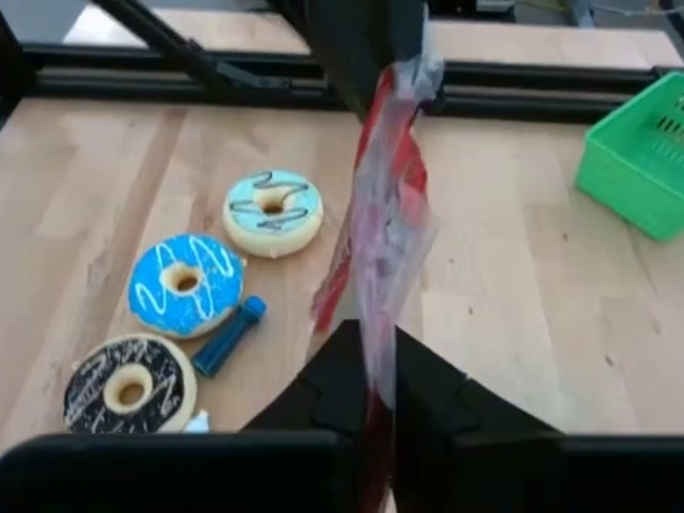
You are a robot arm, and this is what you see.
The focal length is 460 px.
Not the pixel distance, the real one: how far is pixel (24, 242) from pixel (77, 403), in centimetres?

My estimate is 17.5 centimetres.

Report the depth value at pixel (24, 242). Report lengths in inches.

14.6 inches from the camera.

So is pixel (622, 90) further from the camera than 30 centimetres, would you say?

Yep.

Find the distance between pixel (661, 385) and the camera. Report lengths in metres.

Close to 0.327 metres.

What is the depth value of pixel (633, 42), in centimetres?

It's about 55.5 centimetres away.

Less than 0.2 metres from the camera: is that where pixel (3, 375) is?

Nope.

